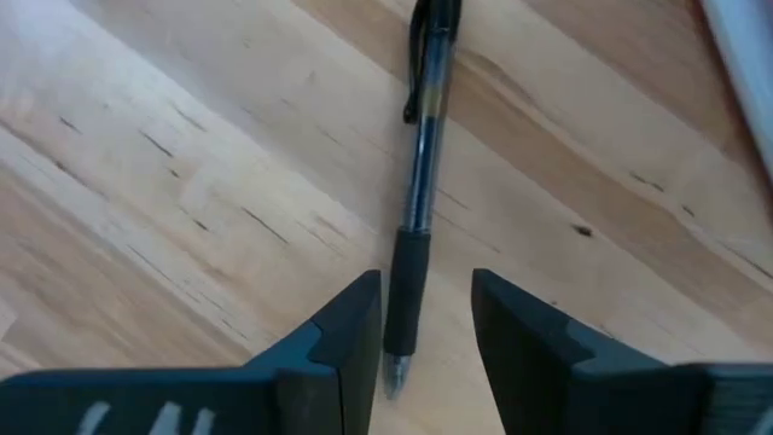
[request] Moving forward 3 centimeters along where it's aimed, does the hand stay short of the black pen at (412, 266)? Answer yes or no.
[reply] No
